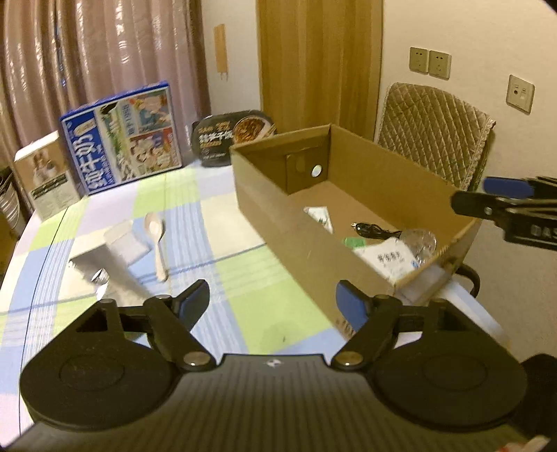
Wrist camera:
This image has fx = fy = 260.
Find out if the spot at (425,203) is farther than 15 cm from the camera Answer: yes
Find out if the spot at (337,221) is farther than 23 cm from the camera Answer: yes
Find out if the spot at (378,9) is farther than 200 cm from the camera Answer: no
